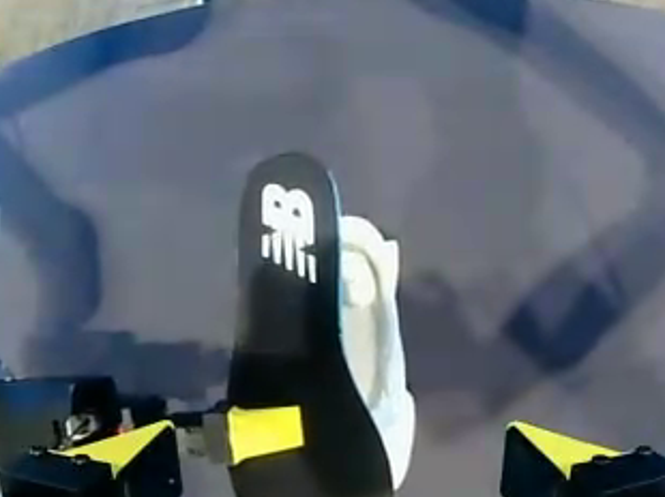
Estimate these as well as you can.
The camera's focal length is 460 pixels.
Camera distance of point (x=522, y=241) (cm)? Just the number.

47.6

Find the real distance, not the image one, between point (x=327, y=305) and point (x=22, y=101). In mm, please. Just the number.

624

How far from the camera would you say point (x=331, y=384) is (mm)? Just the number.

230

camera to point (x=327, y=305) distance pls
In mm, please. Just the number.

239

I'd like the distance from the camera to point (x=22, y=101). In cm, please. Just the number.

55.3

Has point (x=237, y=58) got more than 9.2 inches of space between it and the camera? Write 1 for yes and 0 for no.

1

